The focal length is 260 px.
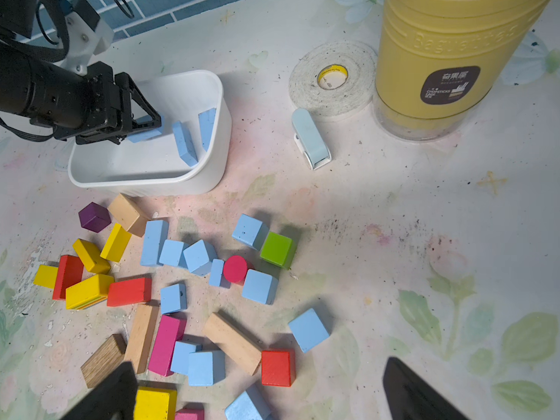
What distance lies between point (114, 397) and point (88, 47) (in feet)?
1.07

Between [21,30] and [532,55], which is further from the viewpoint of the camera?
[532,55]

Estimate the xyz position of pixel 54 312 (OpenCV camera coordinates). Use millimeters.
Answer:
(-352, 148, 356)

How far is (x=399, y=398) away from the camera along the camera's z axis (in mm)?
84

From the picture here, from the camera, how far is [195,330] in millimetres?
302

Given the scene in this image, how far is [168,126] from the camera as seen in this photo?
42.5 centimetres

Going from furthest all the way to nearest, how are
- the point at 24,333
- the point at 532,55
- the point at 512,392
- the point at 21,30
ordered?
the point at 24,333, the point at 532,55, the point at 512,392, the point at 21,30

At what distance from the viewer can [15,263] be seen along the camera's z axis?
40.6 cm

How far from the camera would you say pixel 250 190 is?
352mm

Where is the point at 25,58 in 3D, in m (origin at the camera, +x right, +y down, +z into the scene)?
(-0.228, -0.126, 0.212)

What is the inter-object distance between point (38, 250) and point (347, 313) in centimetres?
51.3

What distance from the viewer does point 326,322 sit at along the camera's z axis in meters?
0.28

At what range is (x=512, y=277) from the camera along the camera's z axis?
0.860 ft

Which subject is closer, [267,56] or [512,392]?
[512,392]

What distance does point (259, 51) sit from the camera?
44.1 cm

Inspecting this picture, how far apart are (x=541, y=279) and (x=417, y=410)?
27.0 cm

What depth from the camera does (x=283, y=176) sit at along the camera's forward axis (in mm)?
348

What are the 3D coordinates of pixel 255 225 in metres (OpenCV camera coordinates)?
(-0.030, 0.018, 0.302)

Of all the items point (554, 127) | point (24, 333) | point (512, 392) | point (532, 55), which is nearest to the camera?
point (512, 392)

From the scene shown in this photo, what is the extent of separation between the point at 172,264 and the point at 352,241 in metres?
0.22

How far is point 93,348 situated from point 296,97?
17.19 inches

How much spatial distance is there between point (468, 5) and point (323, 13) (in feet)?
0.99

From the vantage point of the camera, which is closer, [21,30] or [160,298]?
[21,30]
